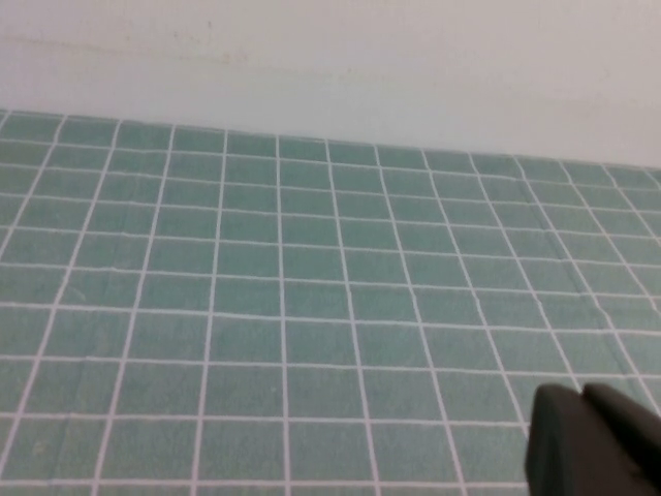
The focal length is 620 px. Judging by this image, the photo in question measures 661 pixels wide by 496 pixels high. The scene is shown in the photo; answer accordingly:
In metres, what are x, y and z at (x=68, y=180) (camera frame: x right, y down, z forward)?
(-0.183, -0.055, 0.453)

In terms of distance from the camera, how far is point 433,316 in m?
0.412

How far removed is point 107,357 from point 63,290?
0.193ft

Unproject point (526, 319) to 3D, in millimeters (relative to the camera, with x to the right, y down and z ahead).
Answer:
(138, 43, 425)

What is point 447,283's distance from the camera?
1.441ft

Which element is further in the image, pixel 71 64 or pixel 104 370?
pixel 71 64

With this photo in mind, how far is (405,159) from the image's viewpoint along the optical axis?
55.9 centimetres

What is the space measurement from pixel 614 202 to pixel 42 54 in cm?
49.7

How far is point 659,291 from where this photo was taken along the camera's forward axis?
1.558ft

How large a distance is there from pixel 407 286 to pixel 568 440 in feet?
1.118

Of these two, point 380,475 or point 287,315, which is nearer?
point 380,475

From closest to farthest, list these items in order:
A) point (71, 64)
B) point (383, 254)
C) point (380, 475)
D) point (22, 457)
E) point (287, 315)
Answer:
point (22, 457) < point (380, 475) < point (287, 315) < point (383, 254) < point (71, 64)

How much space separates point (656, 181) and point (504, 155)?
5.96 inches

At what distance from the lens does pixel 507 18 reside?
515mm

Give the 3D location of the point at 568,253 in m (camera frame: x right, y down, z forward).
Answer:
(0.193, -0.002, 0.492)

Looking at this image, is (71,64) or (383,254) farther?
(71,64)

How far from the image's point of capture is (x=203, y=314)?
0.378 m

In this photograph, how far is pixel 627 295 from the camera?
0.465 m

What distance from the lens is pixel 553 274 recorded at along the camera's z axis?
18.44 inches

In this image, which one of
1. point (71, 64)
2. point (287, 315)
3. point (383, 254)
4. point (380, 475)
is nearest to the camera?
point (380, 475)

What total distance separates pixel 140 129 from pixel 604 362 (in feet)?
1.288

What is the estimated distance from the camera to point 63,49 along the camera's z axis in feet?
1.613

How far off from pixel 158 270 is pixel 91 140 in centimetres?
16.0
